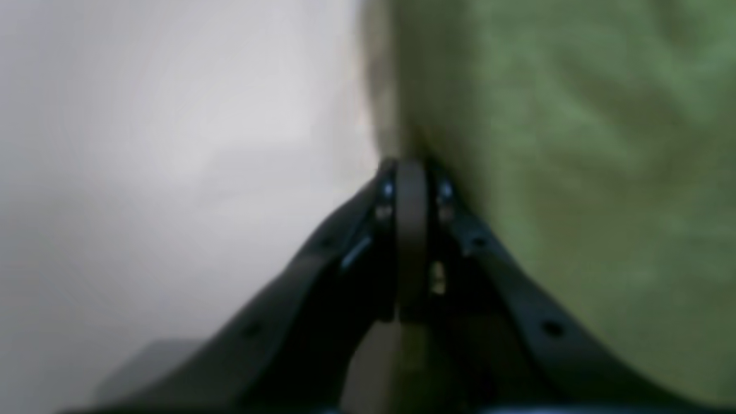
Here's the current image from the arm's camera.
Prompt: The spot at (300, 64) and the bare table at (124, 157): distance?
Response: I get 0.052 metres.

Prompt: Distance of the spot at (157, 91) from the lens?
Response: Roughly 0.106 metres from the viewpoint.

Prompt: What's the distance from my viewpoint to the bare table at (124, 157)?
Response: I'd say 0.106 metres.

Prompt: please estimate depth for the spot at (90, 11)
Response: About 0.107 metres from the camera.

